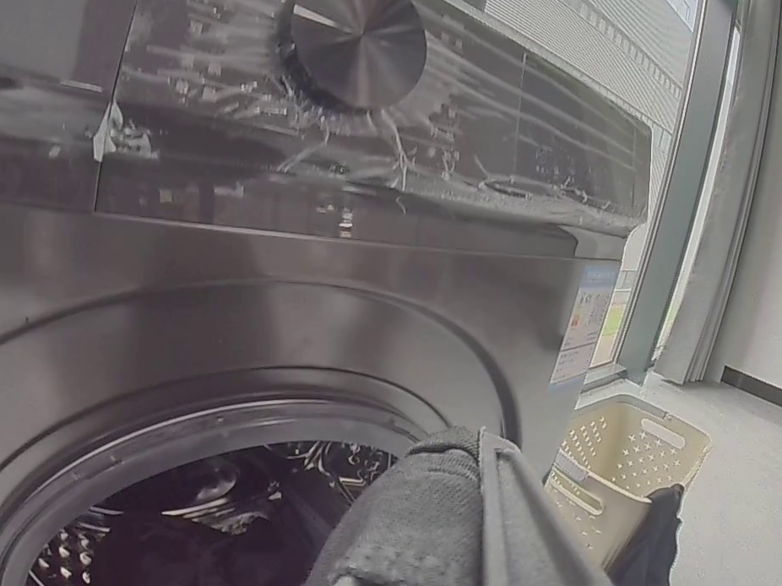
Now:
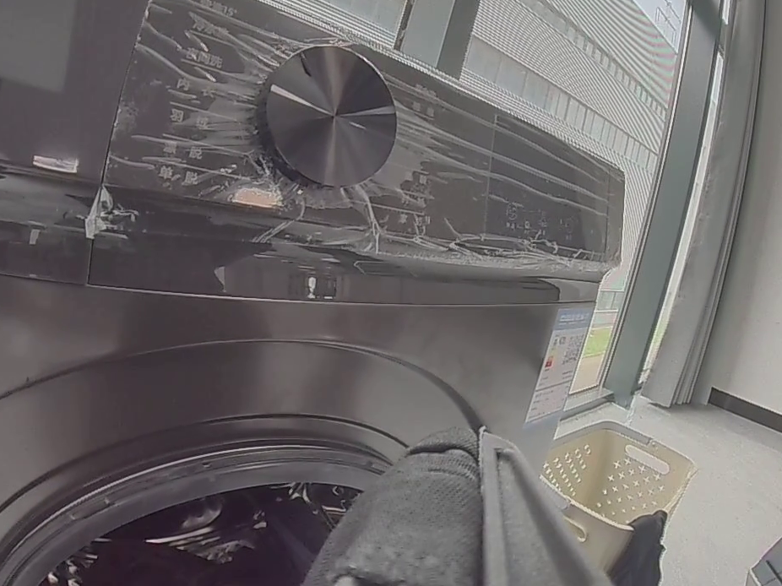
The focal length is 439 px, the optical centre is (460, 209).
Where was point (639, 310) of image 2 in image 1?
[653, 287]
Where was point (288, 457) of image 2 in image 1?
[306, 412]
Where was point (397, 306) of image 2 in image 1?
[423, 248]
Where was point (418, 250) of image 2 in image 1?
[446, 188]
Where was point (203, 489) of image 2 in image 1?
[215, 446]
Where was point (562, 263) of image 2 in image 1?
[590, 214]
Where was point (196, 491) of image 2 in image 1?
[208, 447]
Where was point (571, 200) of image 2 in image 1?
[599, 149]
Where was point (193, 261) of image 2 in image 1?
[211, 187]
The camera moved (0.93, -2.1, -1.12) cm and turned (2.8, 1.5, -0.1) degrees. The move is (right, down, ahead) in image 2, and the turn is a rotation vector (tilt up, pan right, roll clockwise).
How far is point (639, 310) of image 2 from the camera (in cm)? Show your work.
Same point in image 1: (653, 287)
Lens distortion: too large to triangulate
Depth by eye ≈ 192.8 cm
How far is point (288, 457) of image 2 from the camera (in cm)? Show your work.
Same point in image 1: (306, 412)
Lens distortion: too large to triangulate
Depth by eye ≈ 20.8 cm
